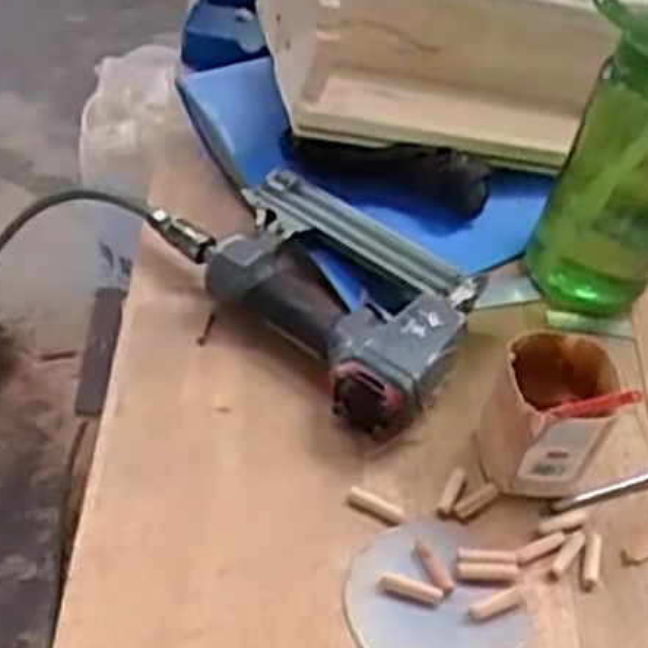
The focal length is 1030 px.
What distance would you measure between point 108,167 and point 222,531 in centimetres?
97.3

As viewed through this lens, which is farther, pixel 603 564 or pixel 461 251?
pixel 461 251

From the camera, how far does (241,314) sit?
81.2 cm

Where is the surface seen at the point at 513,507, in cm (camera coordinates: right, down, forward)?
(13.2, 12.8, 73.0)

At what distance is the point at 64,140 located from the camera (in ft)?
6.993

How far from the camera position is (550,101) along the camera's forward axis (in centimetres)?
100.7

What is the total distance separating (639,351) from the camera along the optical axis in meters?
0.862

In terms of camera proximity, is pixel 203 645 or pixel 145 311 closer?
pixel 203 645

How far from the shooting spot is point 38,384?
1.702 m

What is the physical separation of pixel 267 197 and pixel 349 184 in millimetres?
79

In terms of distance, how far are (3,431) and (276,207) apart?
934 mm

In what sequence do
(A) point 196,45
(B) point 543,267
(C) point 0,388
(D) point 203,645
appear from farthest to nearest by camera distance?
(C) point 0,388, (A) point 196,45, (B) point 543,267, (D) point 203,645

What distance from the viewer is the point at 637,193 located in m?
0.835

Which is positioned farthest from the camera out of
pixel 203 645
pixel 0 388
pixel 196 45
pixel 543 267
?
pixel 0 388

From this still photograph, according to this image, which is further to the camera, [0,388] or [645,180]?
[0,388]

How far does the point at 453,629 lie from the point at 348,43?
0.516 metres

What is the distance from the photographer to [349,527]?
27.62 inches

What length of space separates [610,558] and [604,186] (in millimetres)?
300

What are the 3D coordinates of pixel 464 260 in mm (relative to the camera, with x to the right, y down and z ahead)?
(127, -57, 938)

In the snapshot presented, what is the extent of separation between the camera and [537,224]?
89.9 cm

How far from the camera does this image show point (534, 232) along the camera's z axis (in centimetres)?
90.8

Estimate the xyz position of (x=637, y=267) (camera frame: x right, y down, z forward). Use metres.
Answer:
(0.260, -0.047, 0.872)

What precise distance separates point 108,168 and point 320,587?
3.364 ft
